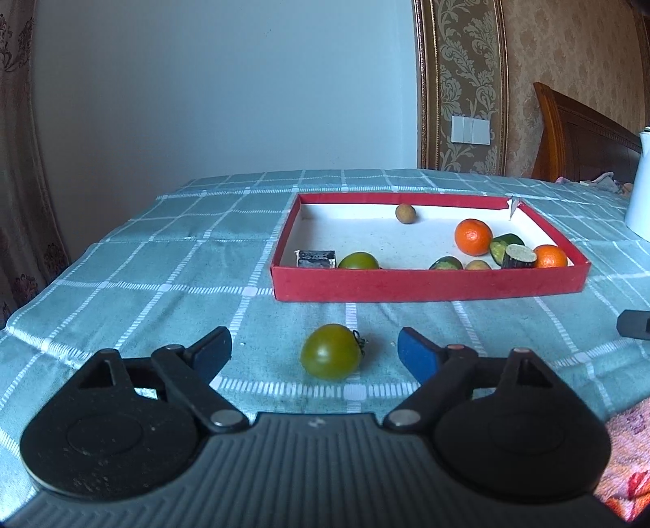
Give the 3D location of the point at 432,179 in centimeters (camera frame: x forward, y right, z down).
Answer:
(59.2, 24.6, -16.4)

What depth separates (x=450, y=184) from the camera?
564mm

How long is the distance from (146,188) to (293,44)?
0.611 m

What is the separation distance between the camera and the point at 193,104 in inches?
29.01

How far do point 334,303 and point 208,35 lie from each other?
0.849 m

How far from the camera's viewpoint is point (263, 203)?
481mm

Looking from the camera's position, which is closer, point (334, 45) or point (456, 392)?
point (456, 392)

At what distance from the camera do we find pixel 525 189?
21.48 inches

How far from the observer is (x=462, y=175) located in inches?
25.23

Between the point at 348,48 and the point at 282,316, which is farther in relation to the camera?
the point at 348,48

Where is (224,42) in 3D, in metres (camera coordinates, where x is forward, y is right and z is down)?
(0.672, -0.258, -0.610)

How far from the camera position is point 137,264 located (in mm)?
315

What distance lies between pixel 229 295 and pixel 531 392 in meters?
0.239

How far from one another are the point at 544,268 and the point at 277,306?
9.20 inches

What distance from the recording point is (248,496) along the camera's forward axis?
0.124 feet

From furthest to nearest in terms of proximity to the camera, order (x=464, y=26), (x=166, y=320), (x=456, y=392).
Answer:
(x=464, y=26)
(x=166, y=320)
(x=456, y=392)

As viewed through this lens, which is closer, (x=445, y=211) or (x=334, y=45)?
(x=445, y=211)

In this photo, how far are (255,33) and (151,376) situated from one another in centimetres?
90.5

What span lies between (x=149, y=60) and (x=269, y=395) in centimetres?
92.8

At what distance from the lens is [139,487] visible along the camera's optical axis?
0.034m

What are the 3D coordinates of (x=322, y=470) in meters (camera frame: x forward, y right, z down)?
(0.045, 0.001, 0.039)

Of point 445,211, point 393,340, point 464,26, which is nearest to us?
point 393,340

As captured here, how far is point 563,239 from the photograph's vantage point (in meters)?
0.260
